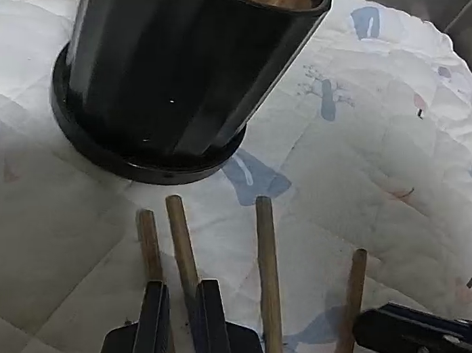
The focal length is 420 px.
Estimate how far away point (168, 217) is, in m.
0.204
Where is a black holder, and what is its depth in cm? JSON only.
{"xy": [165, 69], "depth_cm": 15.7}
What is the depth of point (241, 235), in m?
0.215
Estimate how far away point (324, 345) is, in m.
0.195
